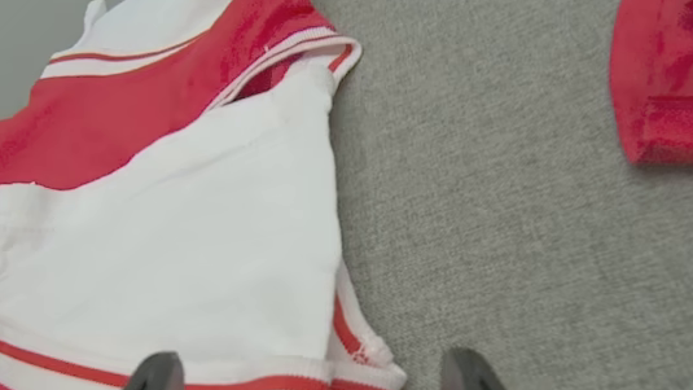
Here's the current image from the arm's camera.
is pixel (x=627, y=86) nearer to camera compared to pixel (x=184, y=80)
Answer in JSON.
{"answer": true}
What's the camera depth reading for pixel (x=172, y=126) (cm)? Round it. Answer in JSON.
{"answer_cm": 24}
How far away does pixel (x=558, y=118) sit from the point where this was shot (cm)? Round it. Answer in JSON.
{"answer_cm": 17}
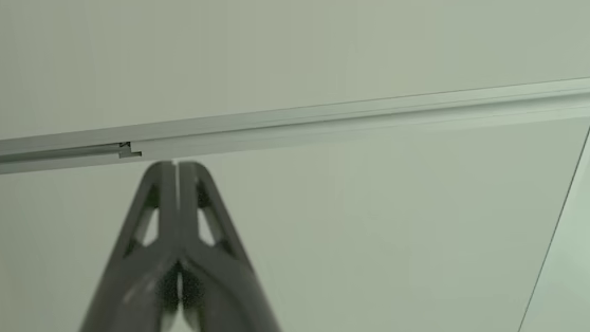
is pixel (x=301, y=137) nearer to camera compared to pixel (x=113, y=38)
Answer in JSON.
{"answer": false}
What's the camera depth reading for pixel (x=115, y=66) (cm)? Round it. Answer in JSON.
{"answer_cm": 47}
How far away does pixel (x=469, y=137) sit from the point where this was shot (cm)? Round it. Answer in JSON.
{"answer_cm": 62}
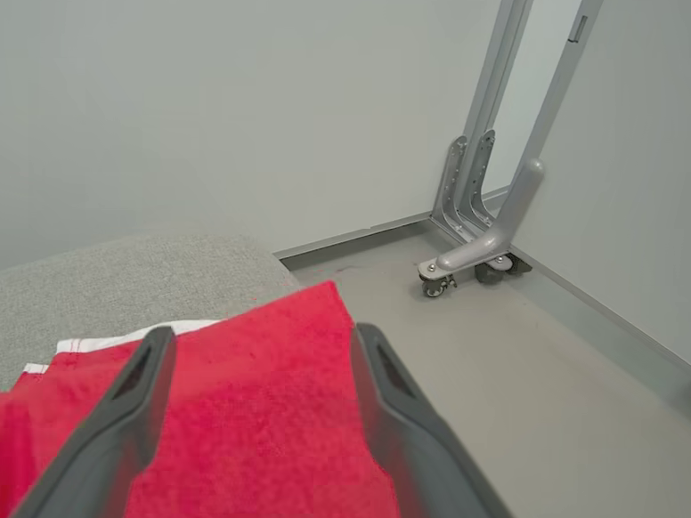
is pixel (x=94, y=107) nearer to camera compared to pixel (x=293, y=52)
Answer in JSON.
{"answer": true}
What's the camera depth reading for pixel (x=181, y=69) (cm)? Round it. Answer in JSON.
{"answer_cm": 56}
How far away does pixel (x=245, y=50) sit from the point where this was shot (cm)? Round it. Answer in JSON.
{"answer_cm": 59}
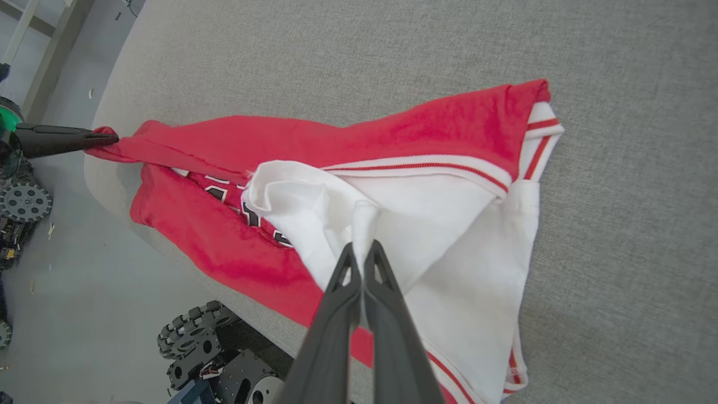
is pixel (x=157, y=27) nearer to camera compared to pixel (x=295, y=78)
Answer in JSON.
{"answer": false}
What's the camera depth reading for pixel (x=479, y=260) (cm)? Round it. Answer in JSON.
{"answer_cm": 15}
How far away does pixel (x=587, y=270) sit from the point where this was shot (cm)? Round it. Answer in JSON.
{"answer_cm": 14}
